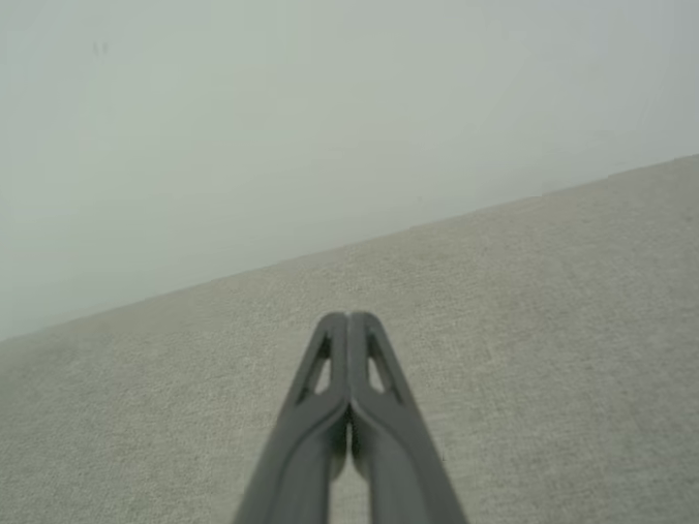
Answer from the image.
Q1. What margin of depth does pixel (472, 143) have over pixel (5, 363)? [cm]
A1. 12.6

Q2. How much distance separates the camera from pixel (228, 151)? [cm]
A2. 64.3

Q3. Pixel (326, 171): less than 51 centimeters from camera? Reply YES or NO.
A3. NO

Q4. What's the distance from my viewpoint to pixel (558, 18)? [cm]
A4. 56.3

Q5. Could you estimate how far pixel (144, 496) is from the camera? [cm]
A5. 26.2

